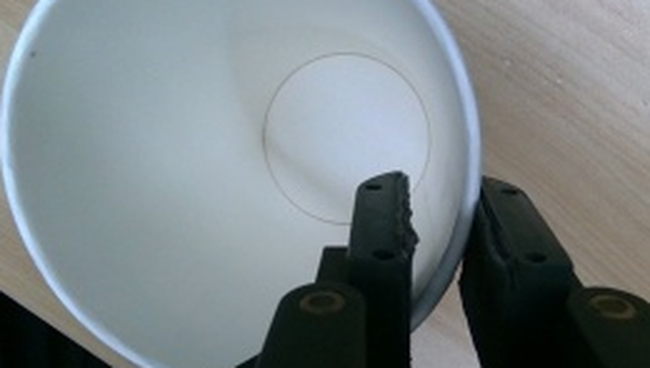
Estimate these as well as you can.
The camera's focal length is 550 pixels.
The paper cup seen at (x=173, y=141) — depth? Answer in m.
The paper cup seen at (x=173, y=141) sits about 0.170 metres away.

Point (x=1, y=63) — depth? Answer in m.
Point (x=1, y=63) sits about 0.227 metres away.

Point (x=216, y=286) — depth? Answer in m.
Point (x=216, y=286) sits about 0.163 metres away.

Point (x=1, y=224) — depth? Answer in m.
Point (x=1, y=224) sits about 0.233 metres away.

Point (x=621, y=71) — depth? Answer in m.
Point (x=621, y=71) sits about 0.191 metres away.

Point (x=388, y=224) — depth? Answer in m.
Point (x=388, y=224) sits about 0.087 metres away.

